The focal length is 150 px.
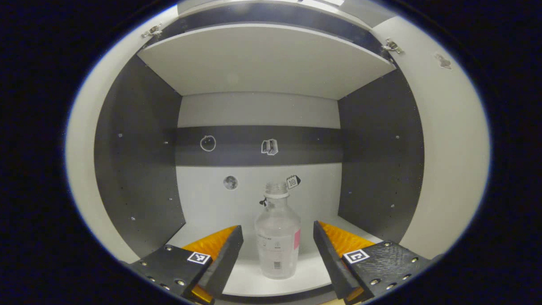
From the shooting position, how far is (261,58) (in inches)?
8.92

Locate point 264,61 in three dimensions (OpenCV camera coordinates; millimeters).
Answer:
(-14, -211, 237)

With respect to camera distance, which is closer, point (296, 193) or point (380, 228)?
point (380, 228)

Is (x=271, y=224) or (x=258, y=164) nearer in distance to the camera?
(x=271, y=224)

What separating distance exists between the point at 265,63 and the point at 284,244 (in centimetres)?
35.7

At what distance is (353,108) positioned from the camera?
0.35m

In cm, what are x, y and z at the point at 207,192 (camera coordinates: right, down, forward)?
(-17.4, 12.4, 35.0)

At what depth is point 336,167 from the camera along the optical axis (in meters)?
0.41

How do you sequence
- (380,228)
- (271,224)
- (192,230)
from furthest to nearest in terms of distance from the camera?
(192,230)
(380,228)
(271,224)

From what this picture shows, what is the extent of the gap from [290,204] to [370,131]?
316 millimetres

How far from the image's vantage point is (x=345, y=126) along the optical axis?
397 mm

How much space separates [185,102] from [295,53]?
33.3cm

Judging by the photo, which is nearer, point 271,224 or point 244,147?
point 271,224

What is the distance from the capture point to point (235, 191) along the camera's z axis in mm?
362

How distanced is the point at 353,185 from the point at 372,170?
9.1cm

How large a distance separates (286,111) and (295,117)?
1.32 inches

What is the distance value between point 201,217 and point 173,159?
8.12 inches

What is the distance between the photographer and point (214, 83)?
1.028 ft

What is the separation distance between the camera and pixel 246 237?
315 millimetres

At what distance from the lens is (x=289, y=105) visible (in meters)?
0.39

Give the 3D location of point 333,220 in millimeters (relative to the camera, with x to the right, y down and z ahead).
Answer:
(203, 252, 383)

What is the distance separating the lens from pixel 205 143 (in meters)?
0.35

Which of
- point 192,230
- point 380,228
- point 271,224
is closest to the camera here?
point 271,224
